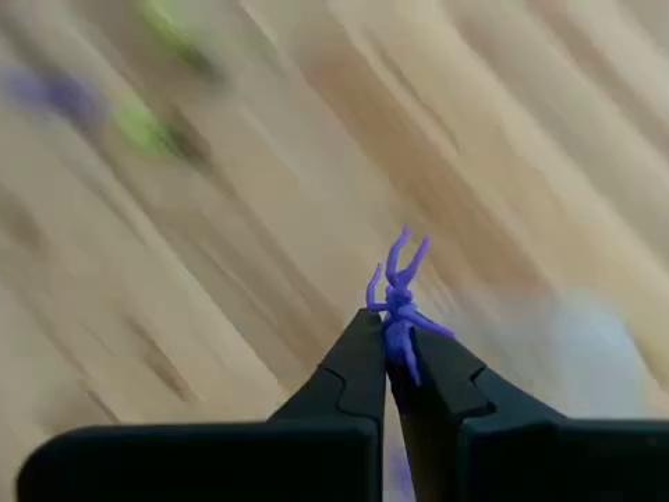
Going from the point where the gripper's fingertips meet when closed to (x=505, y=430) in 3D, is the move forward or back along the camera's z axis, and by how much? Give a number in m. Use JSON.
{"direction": "back", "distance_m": 0.057}

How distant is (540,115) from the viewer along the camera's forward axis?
0.895 feet

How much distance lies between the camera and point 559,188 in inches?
10.65

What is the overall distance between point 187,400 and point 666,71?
0.360 meters

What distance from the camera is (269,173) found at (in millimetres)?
283

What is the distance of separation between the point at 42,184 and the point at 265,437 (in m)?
0.319

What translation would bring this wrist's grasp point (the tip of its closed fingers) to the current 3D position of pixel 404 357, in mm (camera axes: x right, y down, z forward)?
(-2, 2, -23)

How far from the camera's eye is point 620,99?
0.270 meters

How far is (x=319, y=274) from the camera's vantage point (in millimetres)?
278

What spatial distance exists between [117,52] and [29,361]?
20.3 cm

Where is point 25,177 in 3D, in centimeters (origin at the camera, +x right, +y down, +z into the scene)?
(-19.6, -4.6, 29.3)

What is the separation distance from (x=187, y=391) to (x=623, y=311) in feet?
0.890

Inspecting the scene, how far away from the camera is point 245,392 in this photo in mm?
279

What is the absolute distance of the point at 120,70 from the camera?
29.1 centimetres

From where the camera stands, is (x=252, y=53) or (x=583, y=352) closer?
(x=583, y=352)

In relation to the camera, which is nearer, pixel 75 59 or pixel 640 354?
pixel 640 354

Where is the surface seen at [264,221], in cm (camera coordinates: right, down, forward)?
(-4.3, -1.9, 28.2)

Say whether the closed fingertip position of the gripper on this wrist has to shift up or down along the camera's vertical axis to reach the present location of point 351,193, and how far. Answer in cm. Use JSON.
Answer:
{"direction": "up", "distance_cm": 5.4}

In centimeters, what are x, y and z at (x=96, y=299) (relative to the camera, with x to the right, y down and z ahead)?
(-14.8, 3.0, 28.7)

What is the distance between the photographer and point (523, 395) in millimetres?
65

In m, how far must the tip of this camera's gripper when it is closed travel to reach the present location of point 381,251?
0.169

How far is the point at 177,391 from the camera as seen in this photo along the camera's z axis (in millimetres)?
281

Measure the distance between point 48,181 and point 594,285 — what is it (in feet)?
1.138

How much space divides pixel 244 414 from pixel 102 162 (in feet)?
0.595
